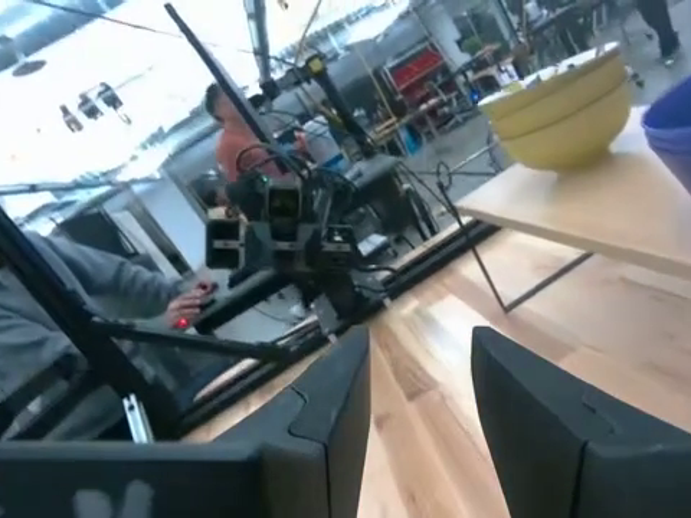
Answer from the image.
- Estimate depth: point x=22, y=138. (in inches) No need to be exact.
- 140 in
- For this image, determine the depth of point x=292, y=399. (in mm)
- 71 mm
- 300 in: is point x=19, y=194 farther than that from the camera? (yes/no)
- no
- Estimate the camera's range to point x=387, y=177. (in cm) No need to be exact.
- 127 cm
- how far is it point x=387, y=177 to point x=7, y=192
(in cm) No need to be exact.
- 346 cm
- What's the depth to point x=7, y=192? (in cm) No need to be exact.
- 356 cm
